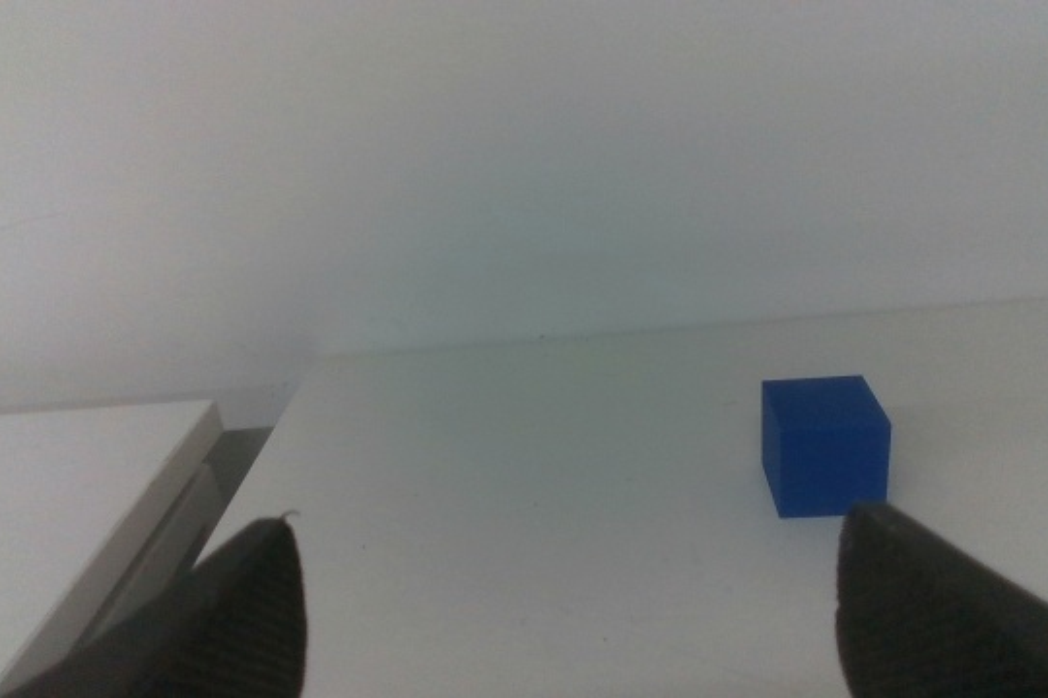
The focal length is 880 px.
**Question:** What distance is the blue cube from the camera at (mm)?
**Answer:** 398 mm

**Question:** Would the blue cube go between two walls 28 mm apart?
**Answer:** no

